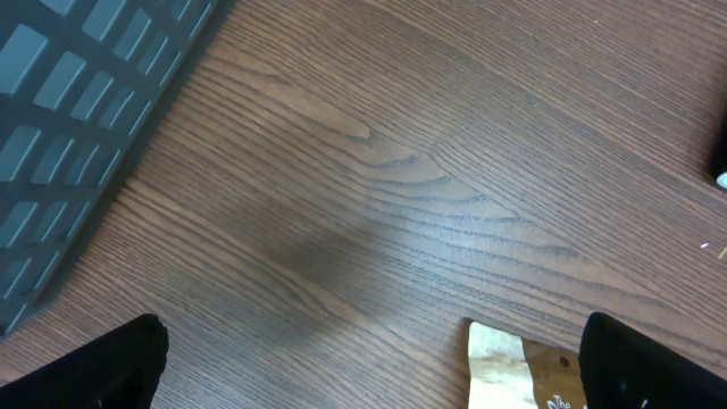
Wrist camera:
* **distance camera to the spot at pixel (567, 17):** 29.7 centimetres.
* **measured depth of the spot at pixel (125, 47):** 19.5 centimetres.
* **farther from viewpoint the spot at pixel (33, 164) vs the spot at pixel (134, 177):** The spot at pixel (134, 177).
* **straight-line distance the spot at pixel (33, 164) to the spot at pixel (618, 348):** 23.9 centimetres.
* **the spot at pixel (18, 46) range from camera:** 13.9 centimetres.
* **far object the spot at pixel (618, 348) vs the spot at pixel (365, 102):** The spot at pixel (365, 102).
